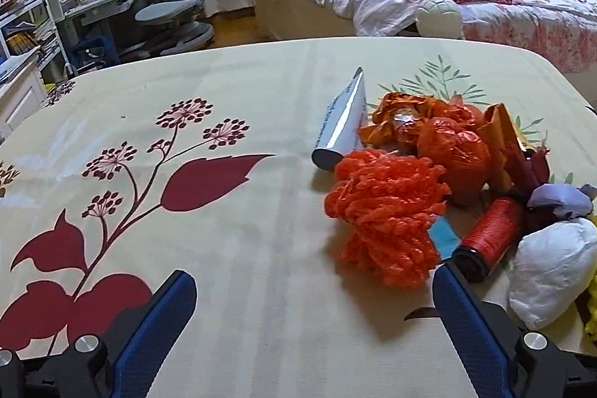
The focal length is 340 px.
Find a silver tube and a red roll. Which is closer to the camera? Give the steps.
Silver tube: at (342, 125), depth ≈ 22.2 cm
Red roll: at (492, 239), depth ≈ 15.3 cm
Depths: 15.3 < 22.2
Closer: red roll
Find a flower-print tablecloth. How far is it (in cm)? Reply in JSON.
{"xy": [253, 197], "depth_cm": 21.9}
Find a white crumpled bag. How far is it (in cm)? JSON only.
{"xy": [553, 272], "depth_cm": 12.3}
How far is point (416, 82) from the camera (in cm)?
31.5
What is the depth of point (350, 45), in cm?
39.2
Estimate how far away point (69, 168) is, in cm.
26.4
